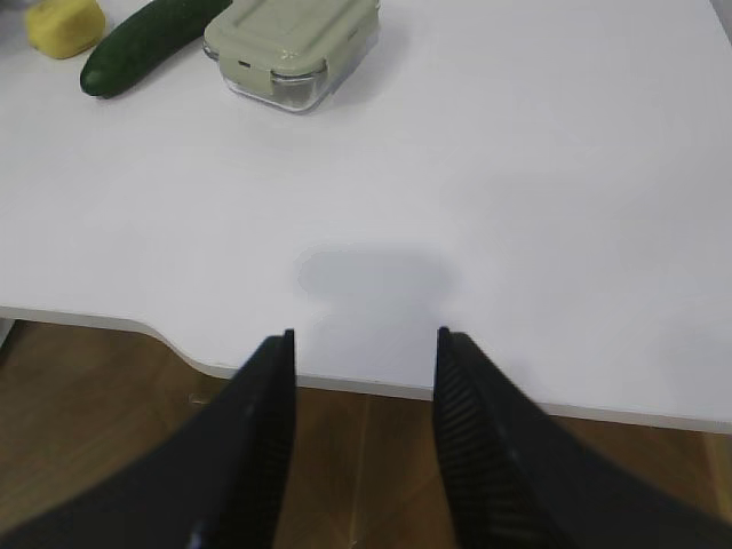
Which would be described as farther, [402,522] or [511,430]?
[402,522]

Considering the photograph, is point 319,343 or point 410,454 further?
point 410,454

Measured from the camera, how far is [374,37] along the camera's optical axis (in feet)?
1.668

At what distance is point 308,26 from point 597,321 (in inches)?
11.87

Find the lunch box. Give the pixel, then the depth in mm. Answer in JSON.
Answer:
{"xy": [292, 45], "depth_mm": 424}

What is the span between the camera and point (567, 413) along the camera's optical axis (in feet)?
1.071

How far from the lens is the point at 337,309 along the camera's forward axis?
35.5cm

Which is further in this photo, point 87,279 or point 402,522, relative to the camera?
point 402,522

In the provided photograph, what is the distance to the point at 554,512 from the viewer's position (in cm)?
6.1

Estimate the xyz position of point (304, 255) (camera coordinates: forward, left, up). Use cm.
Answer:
(37.8, 4.3, -0.1)

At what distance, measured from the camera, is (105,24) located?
1.716 feet

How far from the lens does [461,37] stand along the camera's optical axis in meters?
0.522

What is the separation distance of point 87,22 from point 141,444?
0.921 m

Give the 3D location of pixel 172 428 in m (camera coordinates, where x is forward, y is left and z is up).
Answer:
(1.185, 0.412, -0.367)

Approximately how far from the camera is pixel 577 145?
44.3 cm

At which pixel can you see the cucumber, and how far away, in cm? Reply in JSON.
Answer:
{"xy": [143, 45], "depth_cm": 46.9}

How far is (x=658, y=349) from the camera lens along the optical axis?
34.3cm

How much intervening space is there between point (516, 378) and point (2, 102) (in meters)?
0.448

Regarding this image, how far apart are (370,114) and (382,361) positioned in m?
0.218
